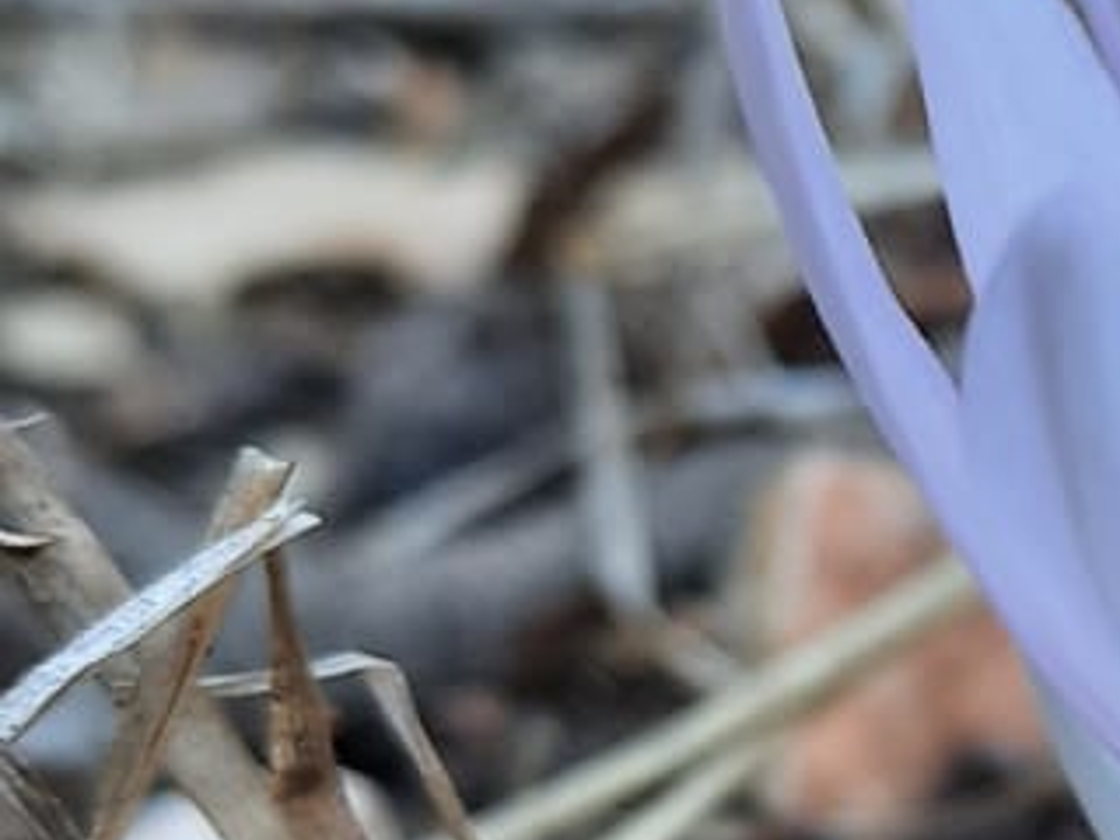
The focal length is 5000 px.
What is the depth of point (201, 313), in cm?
25.9
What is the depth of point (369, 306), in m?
0.26
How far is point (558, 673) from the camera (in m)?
0.23
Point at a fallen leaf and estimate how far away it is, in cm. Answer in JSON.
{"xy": [897, 705], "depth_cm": 21.9}
